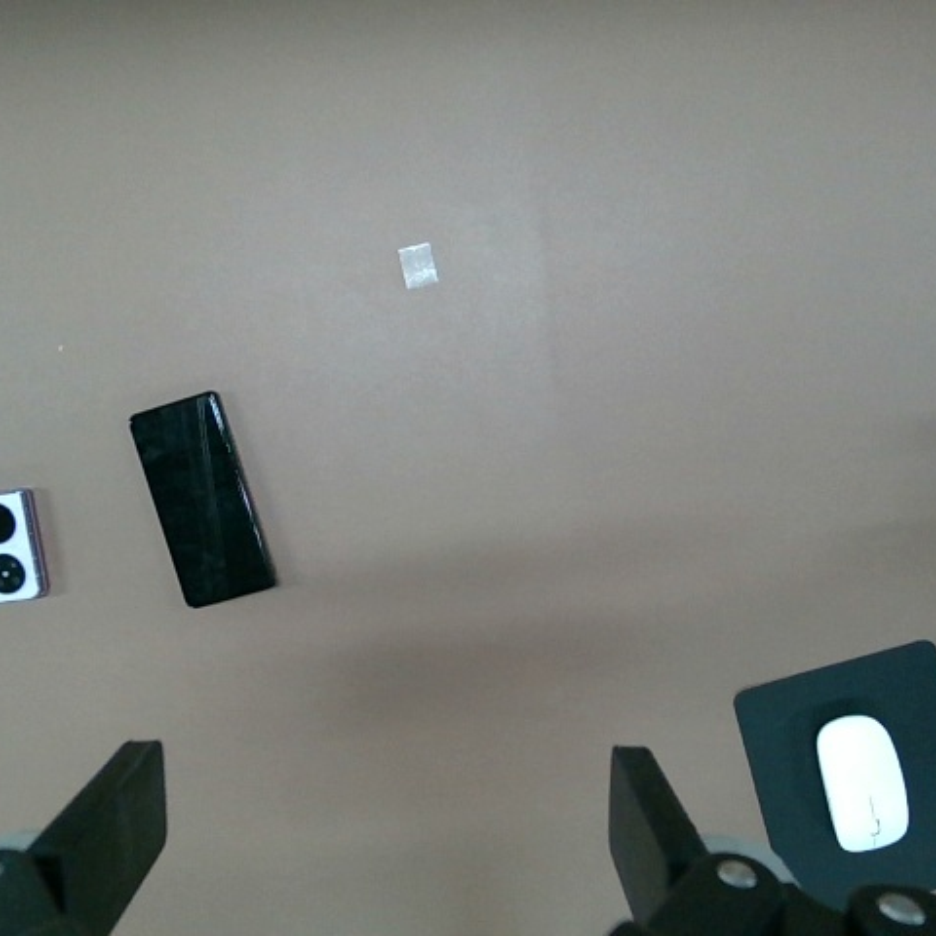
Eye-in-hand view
**Suppose the photo is turned upside down. Does the long slim black phone end up nearer the bottom than the white mouse?**
yes

**Counting the white mouse and the long slim black phone, how many lie further left in the image than the long slim black phone: none or one?**
none

**Where would you grab the long slim black phone, its right or left side, to pull it in toward the middle of the image?**
right

**Does the white mouse appear somewhere other than right of the photo's centre?**
no

